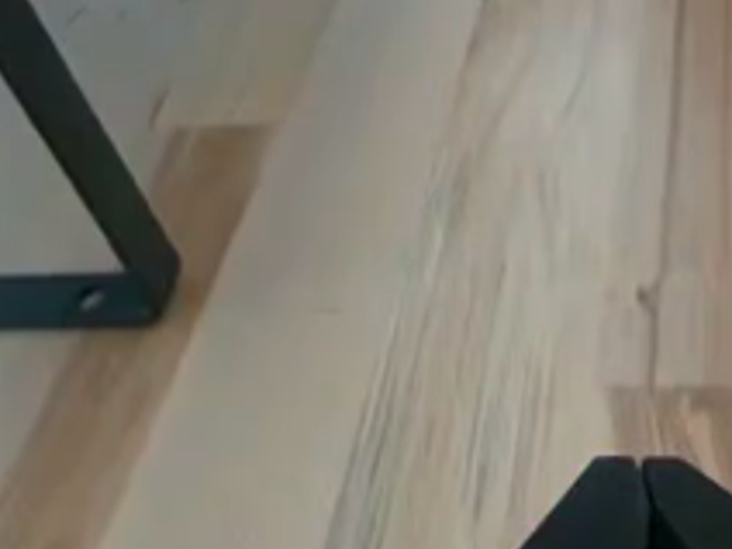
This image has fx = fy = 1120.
Compare the depth of point (336,170) and point (271,416). Which is farther?
point (336,170)

closer to camera: point (391,547) or point (50,467)?
point (391,547)

From the camera, how far is point (713,433)? A rough figure will do.
200 millimetres

How far is point (692,143) away from point (271,416)? A rough figure will do.
114 millimetres

Please tell me the depth of point (60,122) as seen from the camera. A rough figure will do.
226 millimetres

What is the distance between the camera and point (692,143)? A rough figure will do.
255 millimetres

What is the Euclidean distance between point (713,433) and point (60,122)? A rough figure will do.
137 millimetres

Estimate, in the real 3D scene, the distance from point (50,467) to point (336,170). A rough figure will do.
97 millimetres

